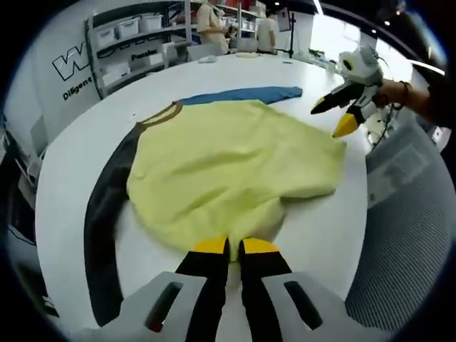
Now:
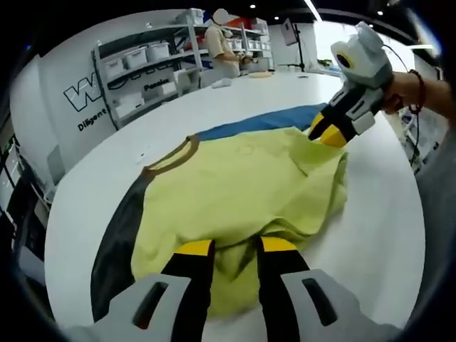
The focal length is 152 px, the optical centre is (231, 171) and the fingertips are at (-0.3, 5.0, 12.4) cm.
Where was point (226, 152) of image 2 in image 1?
[204, 113]
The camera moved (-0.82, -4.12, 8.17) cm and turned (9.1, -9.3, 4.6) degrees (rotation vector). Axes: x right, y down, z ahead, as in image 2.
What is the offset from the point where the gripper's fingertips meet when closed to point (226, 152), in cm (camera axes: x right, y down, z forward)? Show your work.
Same point in image 1: (204, 113)
Lens distortion: too large to triangulate
Depth by eye ≈ 26.8 cm
Right of the camera = (x - centre x) * depth / focal length = (226 - 231) * 26.8 / 152 = -0.9 cm
Down from the camera = (y - centre y) * depth / focal length = (152 - 171) * 26.8 / 152 = -3.4 cm
Offset = (right, down, depth) - fingertips = (-0.9, -3.4, 26.8) - (-0.3, 5.0, 12.4) = (-0.6, -8.4, 14.4) cm
Between the fingers? no
